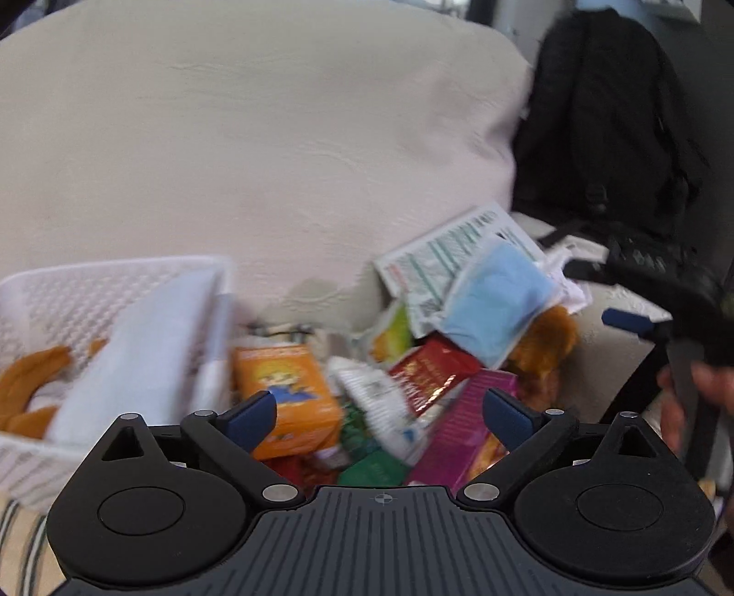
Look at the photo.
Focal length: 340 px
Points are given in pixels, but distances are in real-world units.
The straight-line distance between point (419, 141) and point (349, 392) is 315 mm.
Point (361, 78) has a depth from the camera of 360 mm.
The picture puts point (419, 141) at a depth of 400 mm.
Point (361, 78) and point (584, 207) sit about 341 mm from each other.
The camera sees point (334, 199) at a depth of 394 mm.
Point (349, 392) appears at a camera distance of 332 mm.
